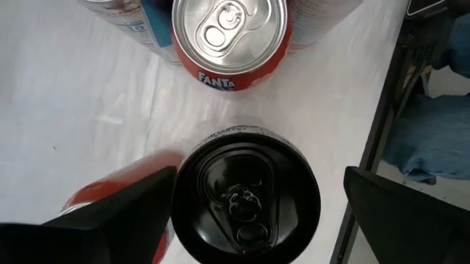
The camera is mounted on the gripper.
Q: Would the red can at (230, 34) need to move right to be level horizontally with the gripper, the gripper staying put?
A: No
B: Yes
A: B
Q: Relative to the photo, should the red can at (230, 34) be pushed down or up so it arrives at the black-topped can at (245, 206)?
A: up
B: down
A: B
